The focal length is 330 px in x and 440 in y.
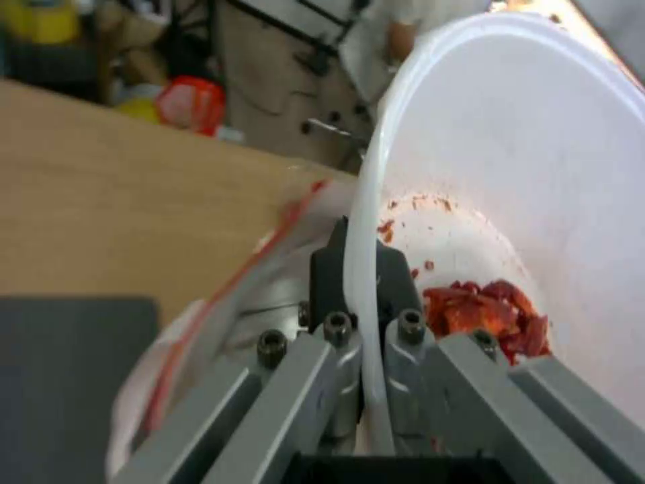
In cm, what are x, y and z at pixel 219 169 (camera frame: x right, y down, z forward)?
(-18.4, -9.9, 58.0)

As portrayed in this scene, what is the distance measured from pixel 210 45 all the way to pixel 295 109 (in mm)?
607

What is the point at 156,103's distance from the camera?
4.166 feet

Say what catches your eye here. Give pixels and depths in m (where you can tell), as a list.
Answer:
- bowl (537, 168): 0.222 m
- red scraps (491, 315)

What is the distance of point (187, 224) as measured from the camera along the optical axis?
495 mm

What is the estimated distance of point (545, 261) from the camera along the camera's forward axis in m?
0.236

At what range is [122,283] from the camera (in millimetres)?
406

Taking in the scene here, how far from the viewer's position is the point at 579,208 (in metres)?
0.220

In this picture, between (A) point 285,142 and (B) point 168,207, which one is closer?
(B) point 168,207

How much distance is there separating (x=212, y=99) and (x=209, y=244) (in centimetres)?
106.8

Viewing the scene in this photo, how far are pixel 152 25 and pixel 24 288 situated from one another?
5.573 ft

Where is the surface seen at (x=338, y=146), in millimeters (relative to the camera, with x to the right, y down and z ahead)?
(115, -517, 2303)

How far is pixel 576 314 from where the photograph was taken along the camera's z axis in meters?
0.227

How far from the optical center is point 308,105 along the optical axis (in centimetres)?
235.3

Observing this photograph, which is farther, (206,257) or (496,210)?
(206,257)

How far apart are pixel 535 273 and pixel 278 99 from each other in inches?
84.37

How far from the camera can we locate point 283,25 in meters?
2.660

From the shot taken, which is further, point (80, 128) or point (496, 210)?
point (80, 128)
